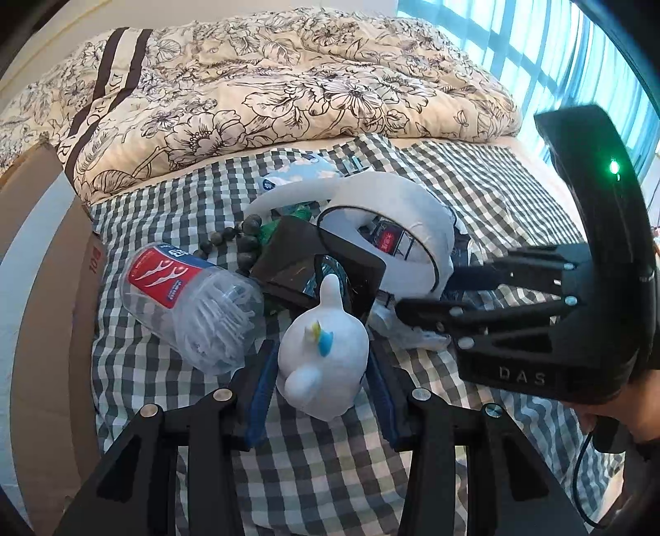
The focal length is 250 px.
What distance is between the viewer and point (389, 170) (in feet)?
0.83

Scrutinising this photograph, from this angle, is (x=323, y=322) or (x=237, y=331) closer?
(x=323, y=322)

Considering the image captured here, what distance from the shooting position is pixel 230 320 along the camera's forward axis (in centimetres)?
13.4

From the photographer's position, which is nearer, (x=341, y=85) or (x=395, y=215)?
(x=395, y=215)

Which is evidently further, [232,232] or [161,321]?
[232,232]

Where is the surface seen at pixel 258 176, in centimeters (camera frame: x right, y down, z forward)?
(-6.9, -12.0, 26.4)

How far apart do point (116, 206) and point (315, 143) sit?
0.29 metres

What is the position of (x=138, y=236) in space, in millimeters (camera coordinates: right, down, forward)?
(-191, -48, 214)

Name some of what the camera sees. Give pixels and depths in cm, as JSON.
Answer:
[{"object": "blue-white packet", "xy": [297, 173], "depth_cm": 23.7}]

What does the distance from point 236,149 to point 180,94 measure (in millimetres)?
234

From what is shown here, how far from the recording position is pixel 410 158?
0.31 meters

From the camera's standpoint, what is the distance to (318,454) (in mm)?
125

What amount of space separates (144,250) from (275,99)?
0.900ft

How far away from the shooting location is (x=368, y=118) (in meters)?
0.30

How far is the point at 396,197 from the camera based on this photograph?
116mm

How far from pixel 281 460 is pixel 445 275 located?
0.15 metres

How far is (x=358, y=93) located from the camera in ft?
0.94

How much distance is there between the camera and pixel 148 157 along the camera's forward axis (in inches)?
10.14
